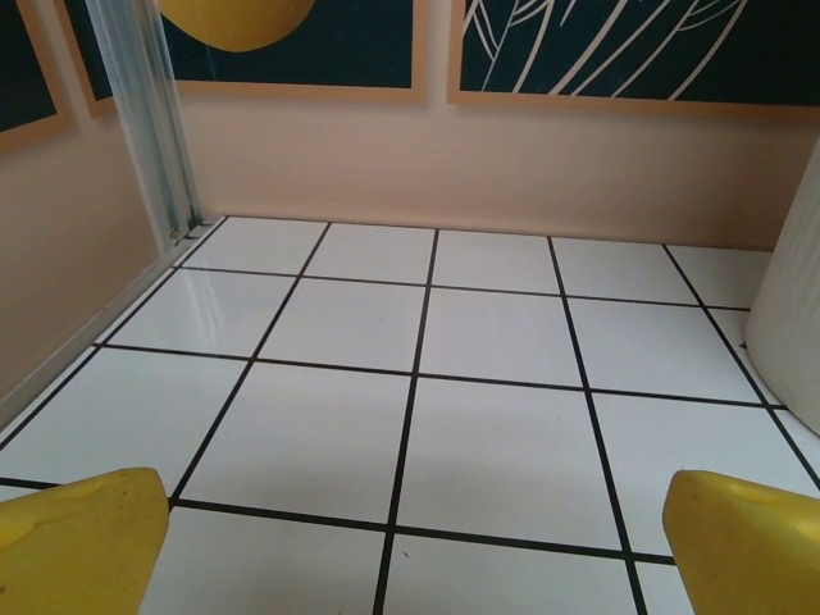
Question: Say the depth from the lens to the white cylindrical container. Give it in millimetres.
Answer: Estimated at 279 mm.

